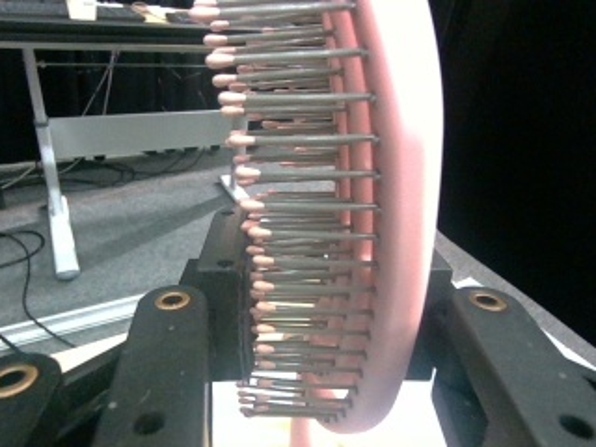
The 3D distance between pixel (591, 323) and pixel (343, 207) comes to 53.0 inches.
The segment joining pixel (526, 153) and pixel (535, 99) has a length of 5.9 inches.
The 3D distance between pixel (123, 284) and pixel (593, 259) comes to 52.7 inches.
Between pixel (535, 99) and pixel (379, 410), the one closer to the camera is pixel (379, 410).
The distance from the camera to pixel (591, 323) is 44.8 inches.
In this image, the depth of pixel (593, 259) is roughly 42.8 inches.
